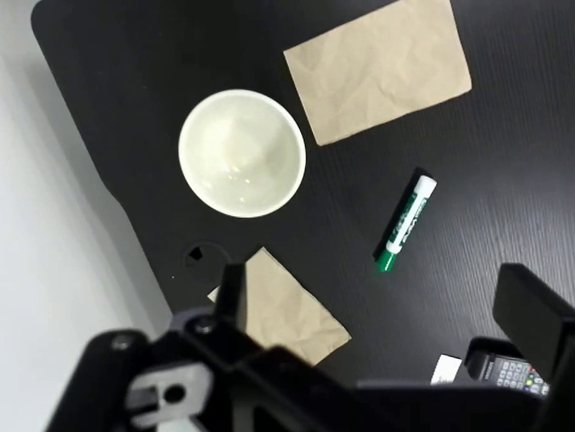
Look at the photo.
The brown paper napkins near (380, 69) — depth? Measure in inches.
18.3
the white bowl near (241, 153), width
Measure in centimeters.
12.6
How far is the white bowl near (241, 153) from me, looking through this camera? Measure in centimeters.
50.5
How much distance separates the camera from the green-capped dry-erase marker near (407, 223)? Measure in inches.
20.2
